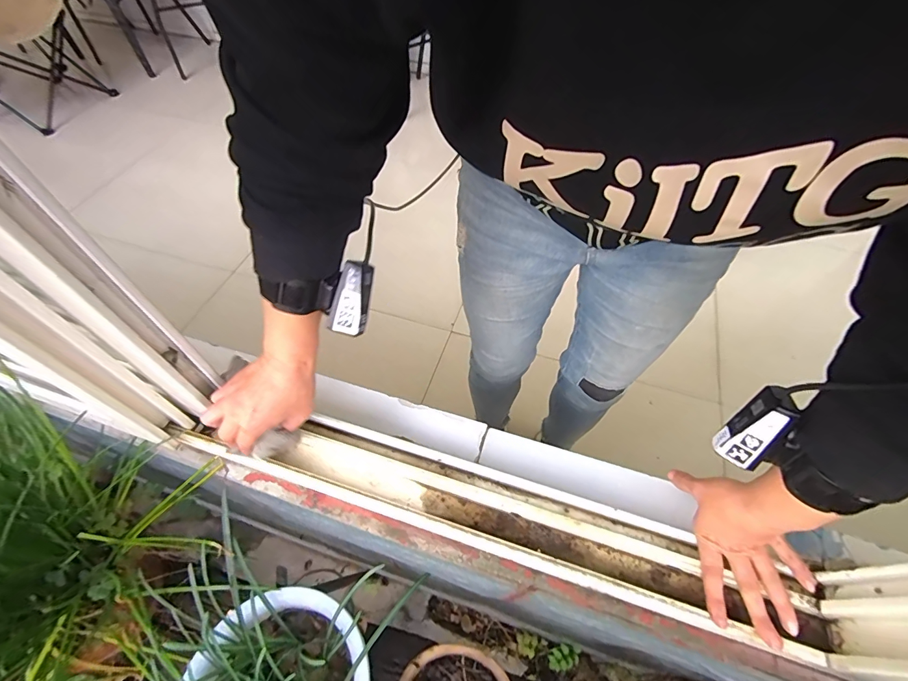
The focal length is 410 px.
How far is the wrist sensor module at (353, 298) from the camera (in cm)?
39.2
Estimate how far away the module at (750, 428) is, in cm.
32.6
